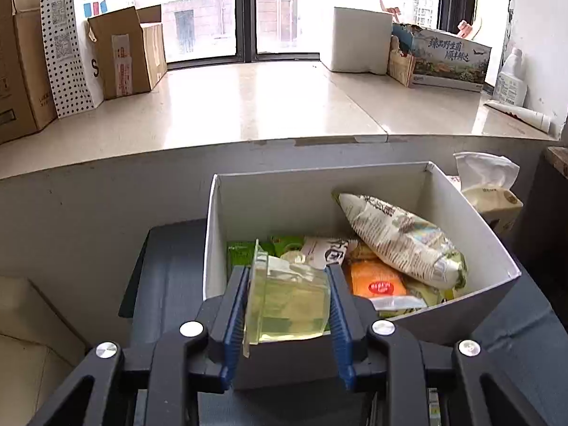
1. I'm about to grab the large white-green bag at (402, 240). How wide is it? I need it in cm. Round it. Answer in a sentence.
The real width of the large white-green bag at (402, 240) is roughly 6 cm.
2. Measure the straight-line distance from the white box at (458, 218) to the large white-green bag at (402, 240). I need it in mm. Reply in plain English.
Straight-line distance, the white box at (458, 218) to the large white-green bag at (402, 240): 89 mm.
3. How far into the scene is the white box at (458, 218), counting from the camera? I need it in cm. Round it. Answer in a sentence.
Seen from the camera, the white box at (458, 218) lies at a depth of 31 cm.
